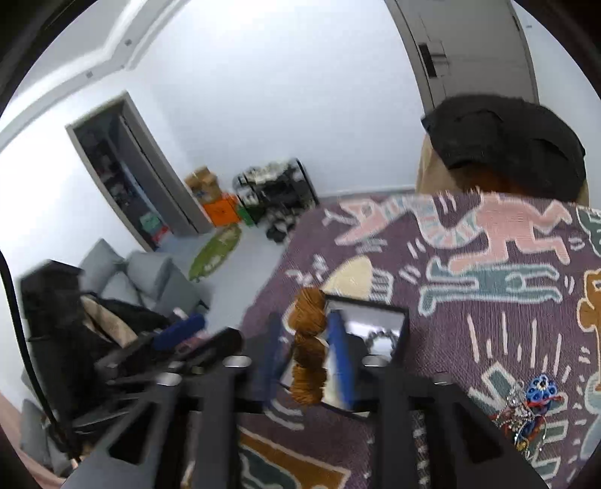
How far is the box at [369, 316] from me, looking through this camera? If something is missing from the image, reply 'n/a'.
0.25 meters
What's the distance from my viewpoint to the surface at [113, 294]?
1.22 meters
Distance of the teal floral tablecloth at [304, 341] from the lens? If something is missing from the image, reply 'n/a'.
n/a
